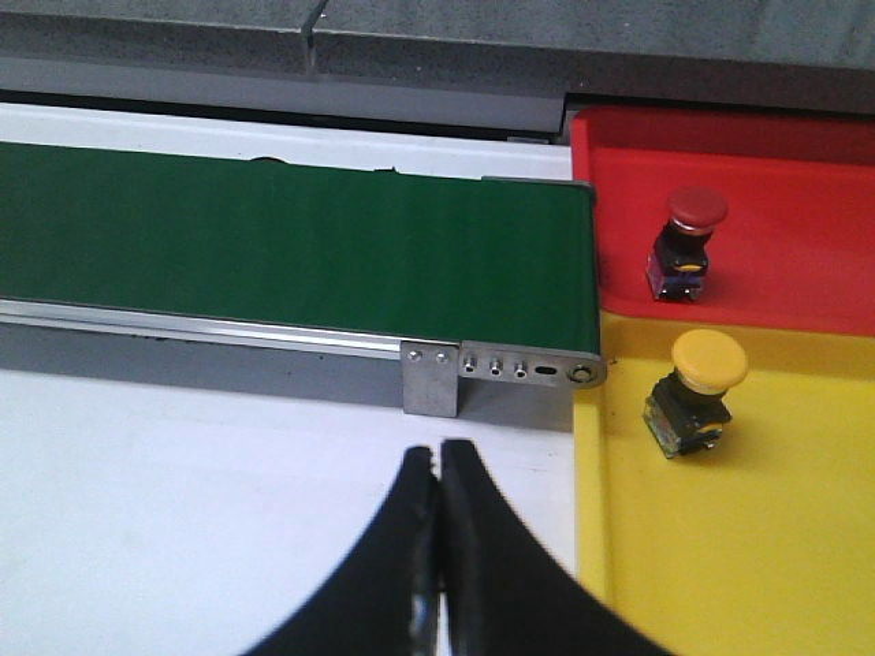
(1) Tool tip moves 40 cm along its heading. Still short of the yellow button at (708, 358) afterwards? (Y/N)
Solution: N
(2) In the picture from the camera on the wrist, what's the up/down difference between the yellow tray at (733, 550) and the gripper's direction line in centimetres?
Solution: 17.2 cm down
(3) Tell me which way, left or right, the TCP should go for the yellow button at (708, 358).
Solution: right
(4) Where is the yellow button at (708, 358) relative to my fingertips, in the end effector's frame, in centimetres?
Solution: 13.7 cm right, then 7.4 cm down, then 22.1 cm forward
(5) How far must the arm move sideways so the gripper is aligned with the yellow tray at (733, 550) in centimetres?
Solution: 15.3 cm right
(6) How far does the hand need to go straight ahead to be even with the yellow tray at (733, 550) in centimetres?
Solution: 19.4 cm
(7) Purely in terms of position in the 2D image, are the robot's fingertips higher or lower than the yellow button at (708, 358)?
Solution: lower
